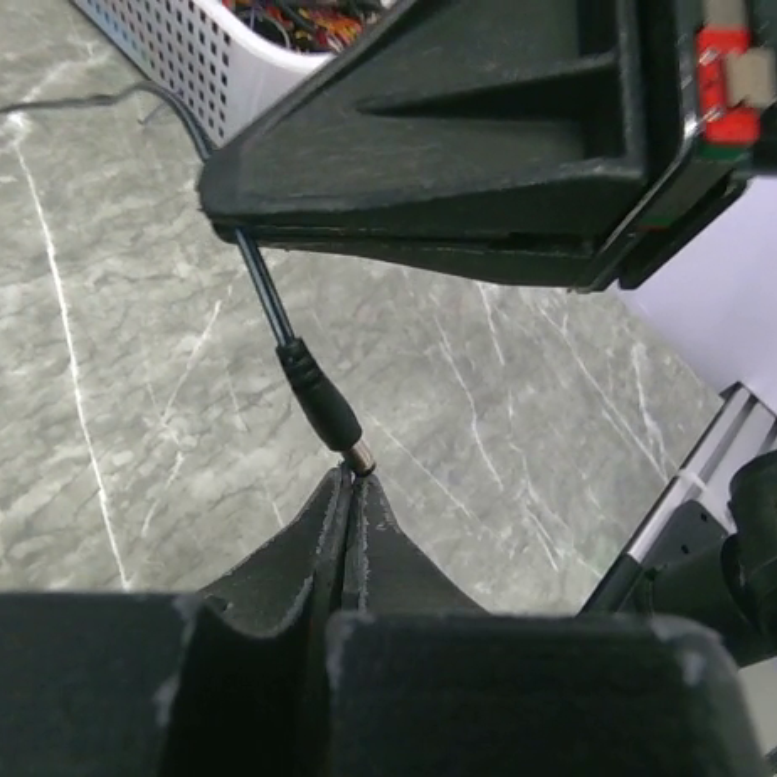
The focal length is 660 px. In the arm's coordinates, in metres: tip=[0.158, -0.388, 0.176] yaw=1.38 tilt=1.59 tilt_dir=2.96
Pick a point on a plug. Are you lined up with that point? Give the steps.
Plug: pixel (325, 406)
Spot straight below the gripper: (190, 688)
Error right in the image ≈ -0.016 m, ignoring height (the point only appears right of the landing spot because of the viewpoint)
Error up in the image ≈ 0.000 m
Image right, in the arm's axes = (cos(yaw), sin(yaw)) = (cos(1.38), sin(1.38)) = (0.190, 0.982)
Image up, in the arm's axes = (-sin(yaw), cos(yaw)) = (-0.982, 0.190)
Move = error right × image right + error up × image up = -0.016 × (0.190, 0.982) + 0.000 × (-0.982, 0.190) = (-0.003, -0.016) m
Goal = tip + move = (0.158, -0.388) + (-0.003, -0.016) = (0.155, -0.404) m
Length of the move = √((-0.003)² + (-0.016)²) = 0.016 m
Lined up (within 0.02 m)? 0.016 < 0.02, so yes
